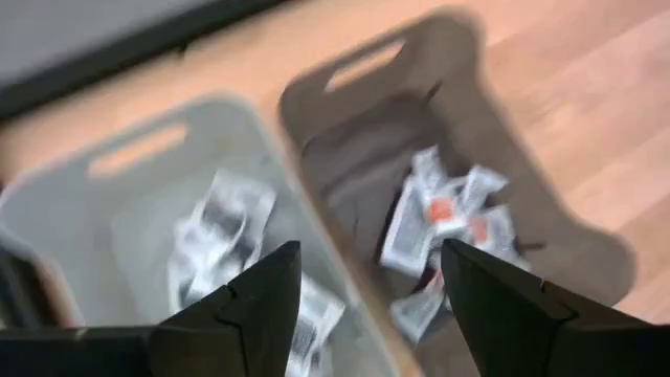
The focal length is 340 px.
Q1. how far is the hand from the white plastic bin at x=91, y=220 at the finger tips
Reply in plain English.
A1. Around 21.5 centimeters to the white plastic bin.

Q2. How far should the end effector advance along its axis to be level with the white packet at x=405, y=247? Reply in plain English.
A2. Roughly 11.5 centimeters ahead of the tips.

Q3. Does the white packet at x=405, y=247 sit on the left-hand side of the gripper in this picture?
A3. no

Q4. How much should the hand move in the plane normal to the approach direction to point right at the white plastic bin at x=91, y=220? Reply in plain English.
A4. Shift 17.9 centimeters to the left and 4.1 centimeters down.

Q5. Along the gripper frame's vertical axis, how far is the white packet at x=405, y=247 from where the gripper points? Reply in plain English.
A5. The gripper's vertical error to the white packet at x=405, y=247, expressed in its own frame, is 6.3 centimeters down.

